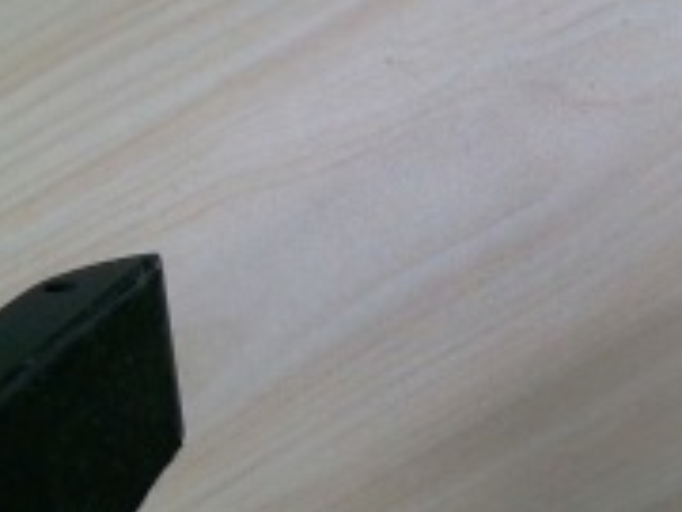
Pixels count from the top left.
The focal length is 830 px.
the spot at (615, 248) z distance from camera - 16 cm.
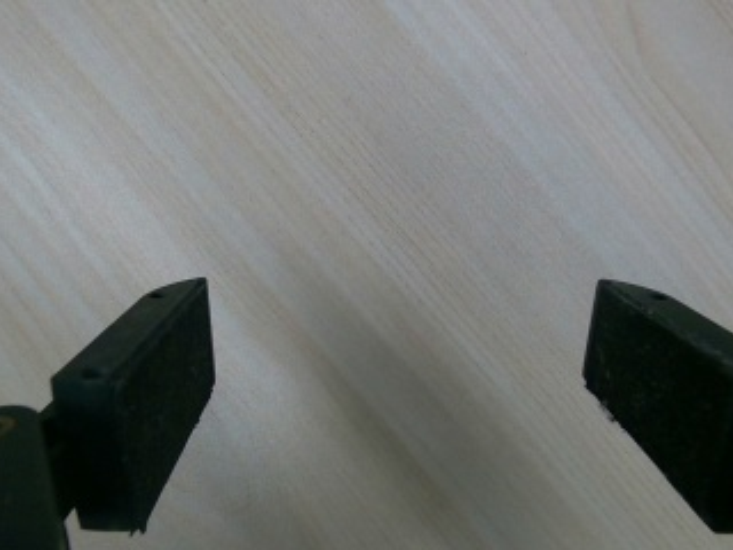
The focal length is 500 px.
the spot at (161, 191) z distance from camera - 14 cm.
